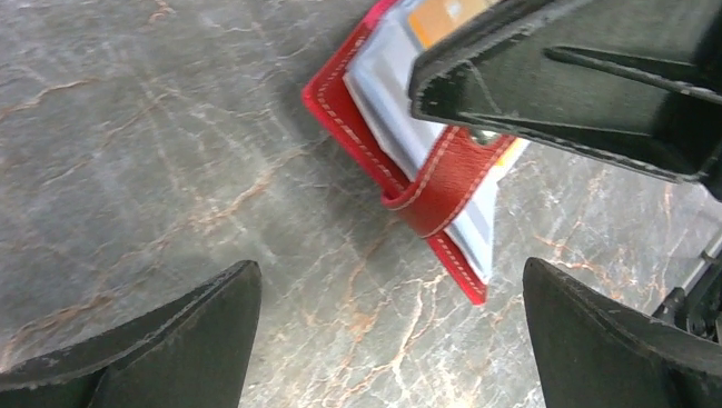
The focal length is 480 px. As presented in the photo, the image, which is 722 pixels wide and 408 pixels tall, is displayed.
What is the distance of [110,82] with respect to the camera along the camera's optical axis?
150mm

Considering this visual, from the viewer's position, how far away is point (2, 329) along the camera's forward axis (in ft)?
0.442

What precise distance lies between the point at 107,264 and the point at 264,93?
0.249 ft

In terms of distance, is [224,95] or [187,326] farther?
[224,95]

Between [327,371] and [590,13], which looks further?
[327,371]

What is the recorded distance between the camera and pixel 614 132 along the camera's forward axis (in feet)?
0.414

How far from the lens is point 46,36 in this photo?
141mm

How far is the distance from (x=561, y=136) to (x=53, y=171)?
0.463 feet

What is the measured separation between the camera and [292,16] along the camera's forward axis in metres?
0.183

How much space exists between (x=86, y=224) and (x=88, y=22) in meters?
0.059

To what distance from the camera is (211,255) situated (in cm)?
16.6

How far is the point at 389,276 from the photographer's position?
20.7cm

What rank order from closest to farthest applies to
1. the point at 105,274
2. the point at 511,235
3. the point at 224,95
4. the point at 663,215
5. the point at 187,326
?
the point at 187,326
the point at 105,274
the point at 224,95
the point at 511,235
the point at 663,215

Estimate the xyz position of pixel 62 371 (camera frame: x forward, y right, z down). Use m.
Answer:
(0.073, -0.043, 0.025)

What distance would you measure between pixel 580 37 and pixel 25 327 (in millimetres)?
163

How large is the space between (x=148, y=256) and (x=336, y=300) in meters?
0.071

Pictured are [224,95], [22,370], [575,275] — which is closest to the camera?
[22,370]

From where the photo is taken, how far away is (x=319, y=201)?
0.189 meters

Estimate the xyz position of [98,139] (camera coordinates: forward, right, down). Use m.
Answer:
(0.148, -0.077, -0.019)

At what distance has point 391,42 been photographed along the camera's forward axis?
0.191 m

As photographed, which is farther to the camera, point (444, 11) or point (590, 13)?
point (444, 11)

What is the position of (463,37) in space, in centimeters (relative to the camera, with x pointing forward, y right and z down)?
(11.9, 2.6, -4.2)

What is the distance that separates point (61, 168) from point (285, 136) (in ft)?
0.231
